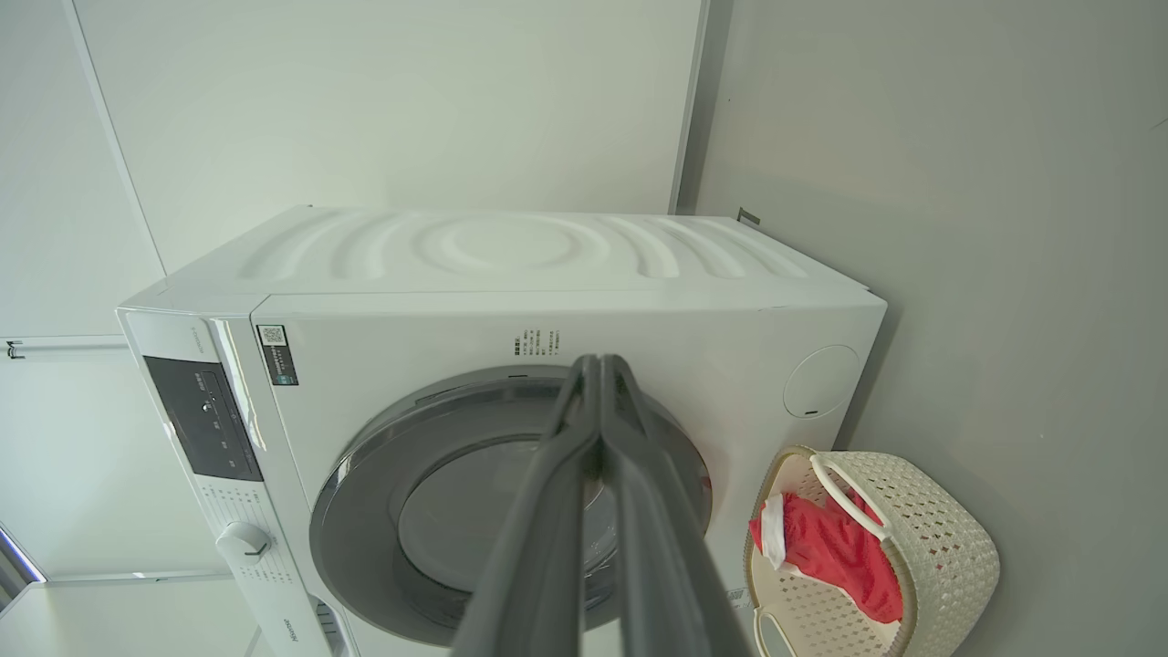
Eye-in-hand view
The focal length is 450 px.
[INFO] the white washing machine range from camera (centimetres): 42.3
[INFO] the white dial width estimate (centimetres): 5.3
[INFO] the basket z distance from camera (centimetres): 39.6
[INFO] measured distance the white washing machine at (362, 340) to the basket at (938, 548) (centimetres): 56.9
